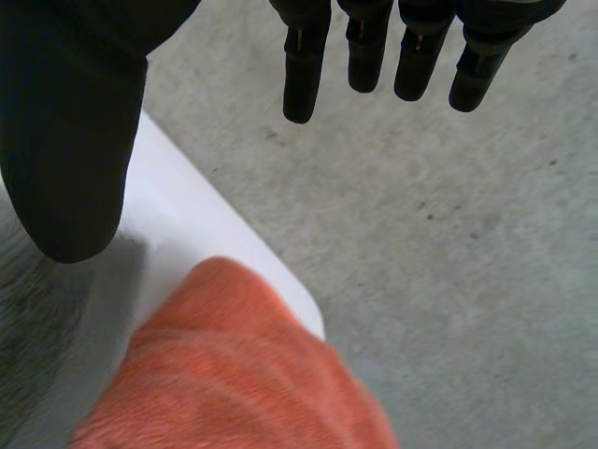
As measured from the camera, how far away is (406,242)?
540 mm

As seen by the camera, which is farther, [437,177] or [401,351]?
[401,351]

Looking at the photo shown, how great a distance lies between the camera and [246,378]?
157mm

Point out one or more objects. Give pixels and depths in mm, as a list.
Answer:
- orange cloth (251,373): 164 mm

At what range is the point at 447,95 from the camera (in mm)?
474

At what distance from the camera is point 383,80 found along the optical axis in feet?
1.534

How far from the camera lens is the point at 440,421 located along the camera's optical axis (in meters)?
0.652

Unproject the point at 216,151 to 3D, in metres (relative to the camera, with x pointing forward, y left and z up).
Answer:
(0.495, 0.107, 0.095)

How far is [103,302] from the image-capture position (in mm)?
206

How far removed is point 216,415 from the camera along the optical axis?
0.398 feet

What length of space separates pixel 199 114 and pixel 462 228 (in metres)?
0.401

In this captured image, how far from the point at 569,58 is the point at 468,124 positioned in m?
0.142

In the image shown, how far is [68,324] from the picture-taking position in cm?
18.0

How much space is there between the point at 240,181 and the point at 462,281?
36.5 cm

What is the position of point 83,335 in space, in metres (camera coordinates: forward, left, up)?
(0.184, 0.107, -0.057)

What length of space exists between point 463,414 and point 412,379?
12.9 cm

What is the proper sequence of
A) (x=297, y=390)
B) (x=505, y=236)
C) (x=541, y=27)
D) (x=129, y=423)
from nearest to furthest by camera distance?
(x=129, y=423)
(x=297, y=390)
(x=541, y=27)
(x=505, y=236)

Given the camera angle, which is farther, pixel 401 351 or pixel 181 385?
pixel 401 351
